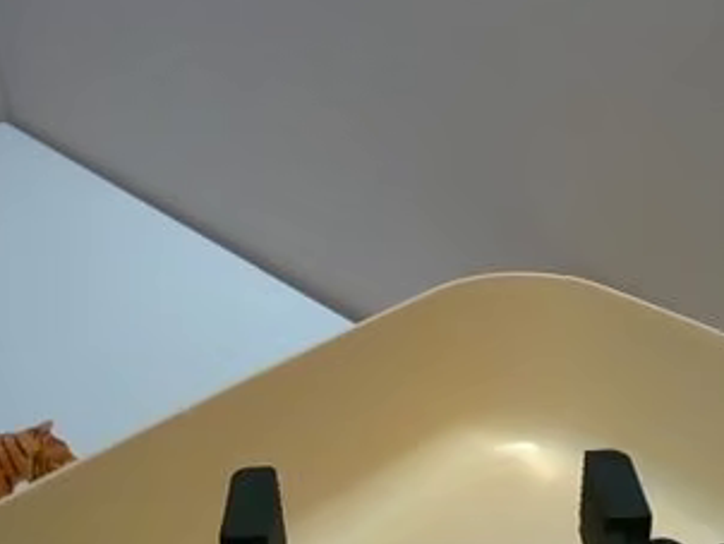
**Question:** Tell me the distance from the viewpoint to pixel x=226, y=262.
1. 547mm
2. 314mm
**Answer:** 1. 547mm

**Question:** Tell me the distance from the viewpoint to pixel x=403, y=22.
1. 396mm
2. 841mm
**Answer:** 1. 396mm

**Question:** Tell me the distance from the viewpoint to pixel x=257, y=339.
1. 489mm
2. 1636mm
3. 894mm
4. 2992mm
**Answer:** 1. 489mm

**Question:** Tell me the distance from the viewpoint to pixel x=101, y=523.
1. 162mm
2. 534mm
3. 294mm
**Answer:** 3. 294mm

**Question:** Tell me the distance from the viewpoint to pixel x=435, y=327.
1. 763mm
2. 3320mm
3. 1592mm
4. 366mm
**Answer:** 4. 366mm

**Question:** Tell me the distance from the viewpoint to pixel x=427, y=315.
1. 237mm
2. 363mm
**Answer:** 2. 363mm

